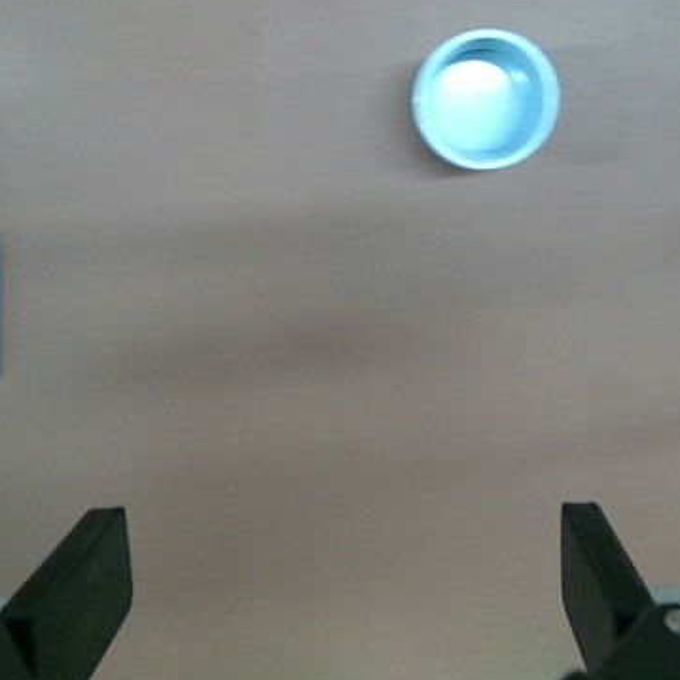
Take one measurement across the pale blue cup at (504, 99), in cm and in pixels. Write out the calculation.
Real span ≈ 9.6 cm
Edges: (413, 99), (559, 99)
Span in pixels = 559 − 413 = 146 px
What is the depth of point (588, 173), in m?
0.57
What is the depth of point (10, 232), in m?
0.61
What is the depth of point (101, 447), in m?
0.64
